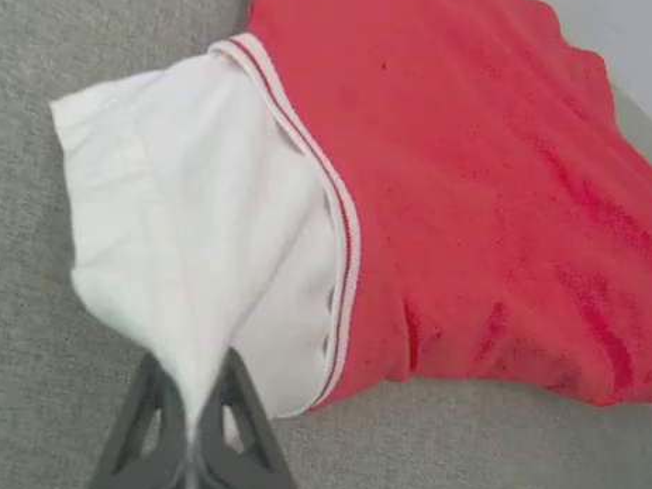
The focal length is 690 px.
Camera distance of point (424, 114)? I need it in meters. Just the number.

0.293

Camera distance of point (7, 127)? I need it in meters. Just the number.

0.176

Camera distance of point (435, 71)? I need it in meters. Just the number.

0.306

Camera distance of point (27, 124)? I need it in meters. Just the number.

0.180

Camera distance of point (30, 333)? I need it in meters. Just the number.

0.170

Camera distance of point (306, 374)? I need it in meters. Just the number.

0.201

